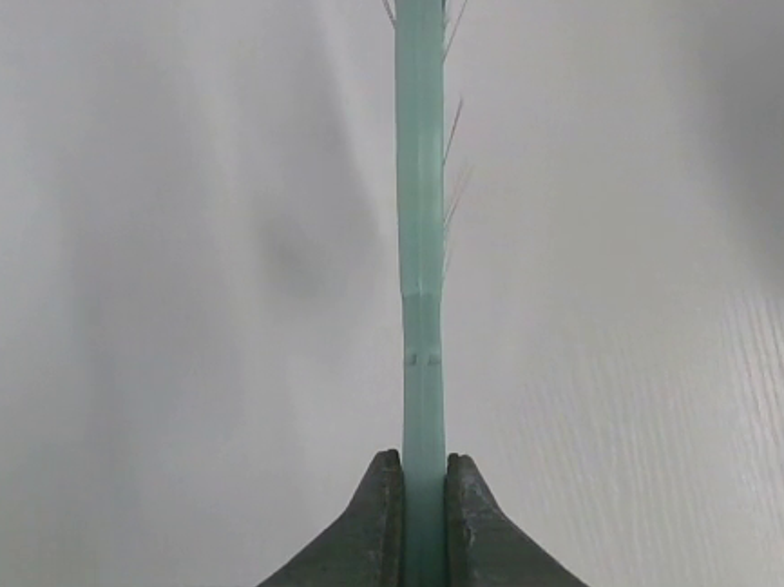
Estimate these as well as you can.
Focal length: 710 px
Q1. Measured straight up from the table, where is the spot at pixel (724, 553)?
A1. Its height is 0.0 inches.

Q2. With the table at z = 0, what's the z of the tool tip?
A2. The drop is 8.2 inches.

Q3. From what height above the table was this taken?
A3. It's 14.0 inches up.

